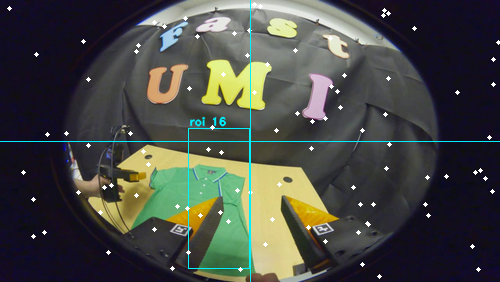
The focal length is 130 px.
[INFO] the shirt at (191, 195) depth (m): 0.430
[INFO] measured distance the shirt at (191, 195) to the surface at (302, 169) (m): 0.700
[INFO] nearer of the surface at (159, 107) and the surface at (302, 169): surface at (159, 107)
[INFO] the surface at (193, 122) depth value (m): 0.667
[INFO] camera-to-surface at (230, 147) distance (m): 0.734
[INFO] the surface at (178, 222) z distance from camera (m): 0.074
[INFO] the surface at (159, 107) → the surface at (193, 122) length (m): 0.290
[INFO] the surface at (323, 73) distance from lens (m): 0.542
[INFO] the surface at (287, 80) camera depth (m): 0.582
